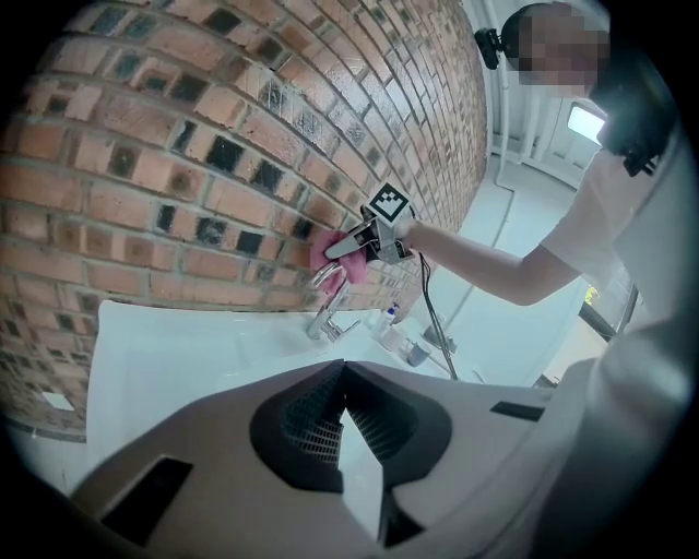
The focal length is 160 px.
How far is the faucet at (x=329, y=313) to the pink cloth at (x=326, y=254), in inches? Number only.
7.7

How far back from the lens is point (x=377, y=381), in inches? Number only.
3.0

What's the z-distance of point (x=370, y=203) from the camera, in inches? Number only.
10.5

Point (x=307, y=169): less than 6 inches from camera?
nope

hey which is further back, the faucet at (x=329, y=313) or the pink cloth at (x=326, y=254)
faucet

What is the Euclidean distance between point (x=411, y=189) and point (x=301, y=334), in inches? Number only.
24.0

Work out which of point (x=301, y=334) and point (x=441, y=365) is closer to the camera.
point (x=301, y=334)

